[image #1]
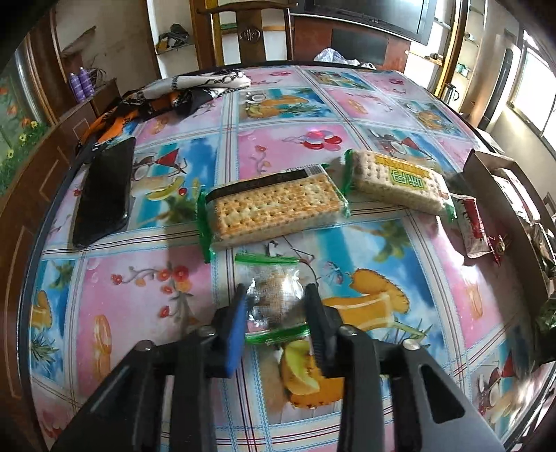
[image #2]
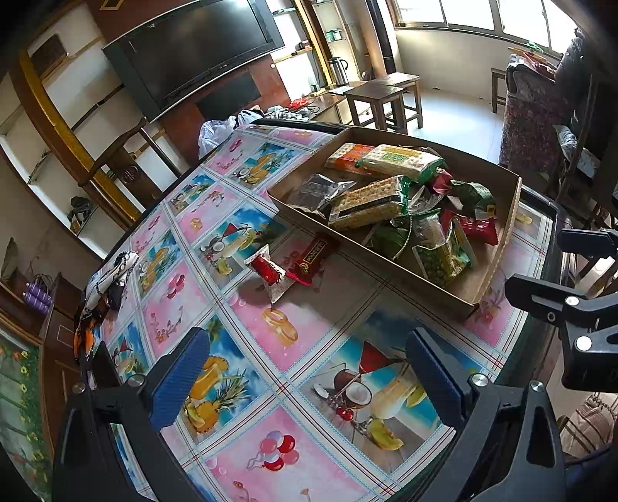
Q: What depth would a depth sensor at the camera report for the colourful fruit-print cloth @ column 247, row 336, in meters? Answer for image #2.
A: 0.255 m
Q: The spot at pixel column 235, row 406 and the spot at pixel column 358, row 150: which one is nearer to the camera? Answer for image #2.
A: the spot at pixel column 235, row 406
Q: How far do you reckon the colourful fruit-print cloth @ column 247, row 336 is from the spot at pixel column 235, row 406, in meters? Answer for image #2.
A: 0.083 m
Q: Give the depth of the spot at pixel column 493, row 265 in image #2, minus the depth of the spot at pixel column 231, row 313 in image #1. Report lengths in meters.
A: 0.088 m
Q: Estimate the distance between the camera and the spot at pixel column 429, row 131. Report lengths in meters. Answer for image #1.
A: 0.256 m
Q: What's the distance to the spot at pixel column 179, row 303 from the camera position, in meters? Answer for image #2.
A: 0.321 m
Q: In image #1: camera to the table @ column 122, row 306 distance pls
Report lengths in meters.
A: 0.119 m
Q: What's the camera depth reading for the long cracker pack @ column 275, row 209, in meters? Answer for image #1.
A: 0.139 m
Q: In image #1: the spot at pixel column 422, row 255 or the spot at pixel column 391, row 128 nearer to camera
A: the spot at pixel column 422, row 255
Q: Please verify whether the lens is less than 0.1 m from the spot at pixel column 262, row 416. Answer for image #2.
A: no
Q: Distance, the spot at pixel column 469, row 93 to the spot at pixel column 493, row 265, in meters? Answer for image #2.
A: 3.054 m
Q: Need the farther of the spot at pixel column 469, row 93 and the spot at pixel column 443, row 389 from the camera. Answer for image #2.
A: the spot at pixel column 469, row 93
